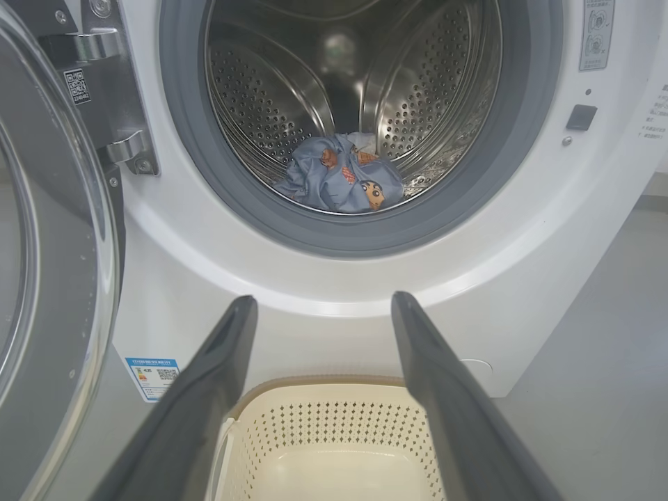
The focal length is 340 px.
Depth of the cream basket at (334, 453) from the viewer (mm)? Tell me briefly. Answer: The cream basket at (334, 453) appears at a camera distance of 466 millimetres.
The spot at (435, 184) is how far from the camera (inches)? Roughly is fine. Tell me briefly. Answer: Relative to the camera, the spot at (435, 184) sits at a depth of 15 inches.
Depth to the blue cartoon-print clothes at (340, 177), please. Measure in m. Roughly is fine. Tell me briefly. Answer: The z-distance from the camera to the blue cartoon-print clothes at (340, 177) is 0.40 metres.
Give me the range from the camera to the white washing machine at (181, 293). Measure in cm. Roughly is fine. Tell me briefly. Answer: The z-distance from the camera to the white washing machine at (181, 293) is 36 centimetres.
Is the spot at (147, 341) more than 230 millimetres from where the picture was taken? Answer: yes
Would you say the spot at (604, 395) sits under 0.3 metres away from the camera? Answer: no
